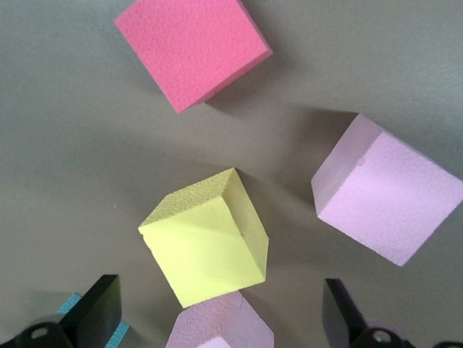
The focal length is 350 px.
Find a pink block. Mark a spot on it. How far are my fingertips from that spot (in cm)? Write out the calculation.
Where the fingertips would meet: at (222, 296), depth ≈ 16.4 cm
Pink block: at (378, 190), depth ≈ 19.0 cm
Ahead = object depth - fingertip depth = 19.0 - 16.4 = 2.6 cm
Right of the fingertips ≈ 8.5 cm
Down from the fingertips ≈ -4.8 cm
Straight-line distance = √(ahead² + right² + down²) = √(2.6² + 8.5² + (-4.8)²) = 10.1 cm
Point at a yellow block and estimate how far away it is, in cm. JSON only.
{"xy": [204, 235], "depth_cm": 21.2}
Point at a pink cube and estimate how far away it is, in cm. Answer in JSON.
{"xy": [220, 337], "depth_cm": 23.5}
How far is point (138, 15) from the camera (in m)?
0.180
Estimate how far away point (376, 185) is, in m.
0.189
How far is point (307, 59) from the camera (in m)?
0.233
